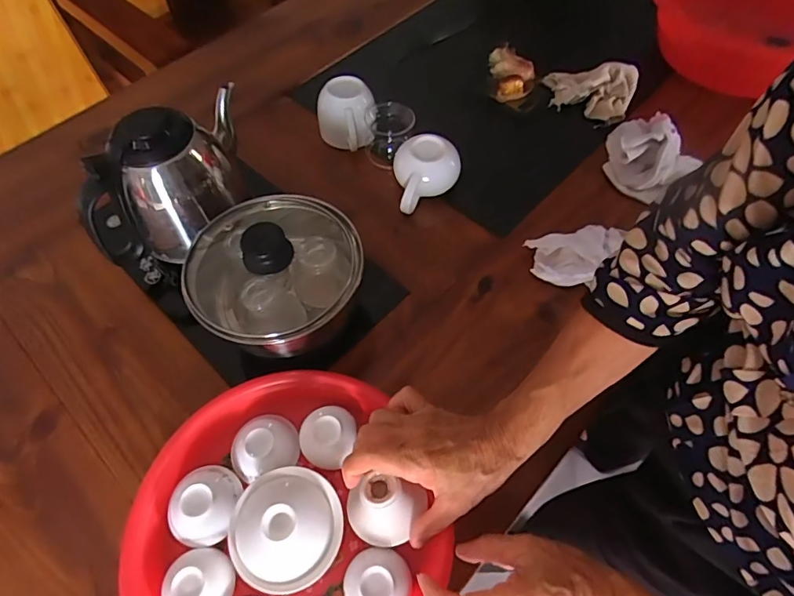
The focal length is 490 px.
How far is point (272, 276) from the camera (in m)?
0.410
